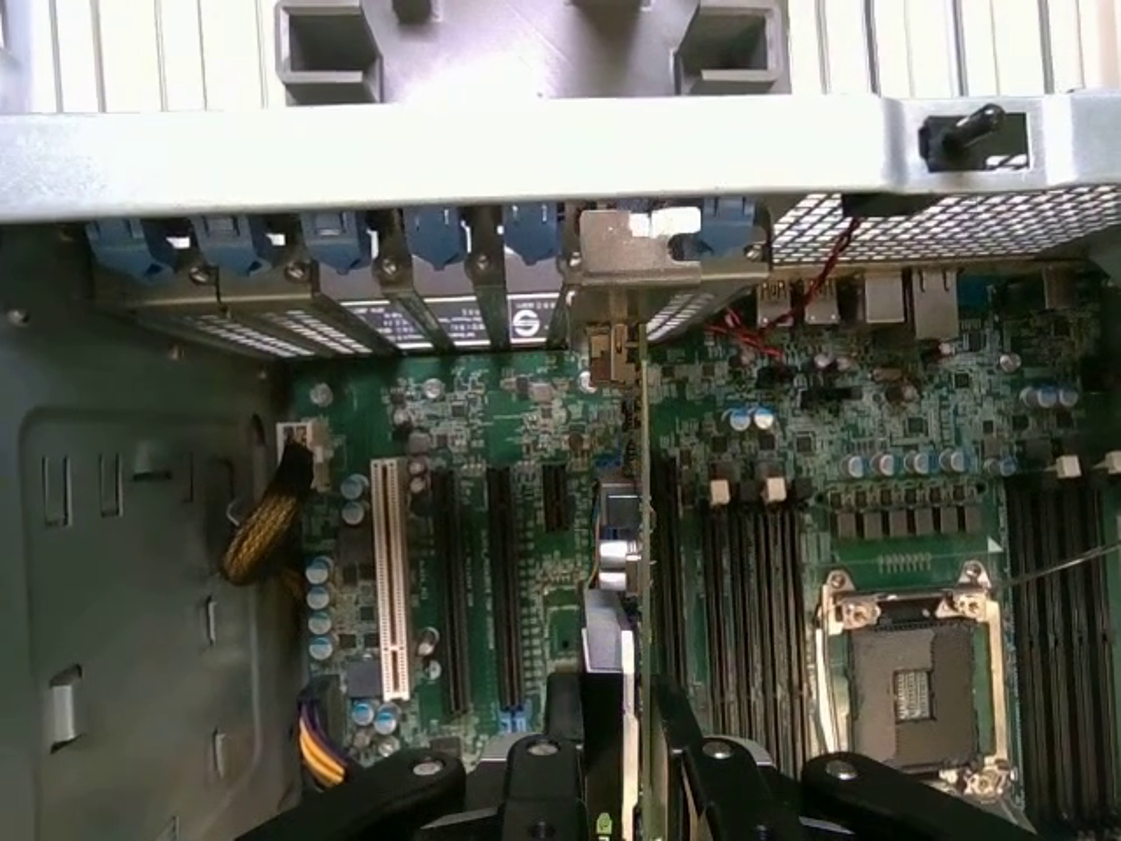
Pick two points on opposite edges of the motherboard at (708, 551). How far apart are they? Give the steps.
Real size ≈ 30.2 cm
Opposite edges: (303, 551), (1083, 551)
Apparent size = 1083 − 303 = 780 px
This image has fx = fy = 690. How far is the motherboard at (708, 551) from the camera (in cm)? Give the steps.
Distance = focal length × real size / apparent size = 690 × 30.2 / 780 = 26.7 cm
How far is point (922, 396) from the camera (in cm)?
27.1
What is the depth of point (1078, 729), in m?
0.269
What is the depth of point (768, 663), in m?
0.261
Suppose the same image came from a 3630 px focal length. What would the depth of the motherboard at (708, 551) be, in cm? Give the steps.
Distance = focal length × real size / apparent size = 3630 × 30.2 / 780 = 140.5 cm
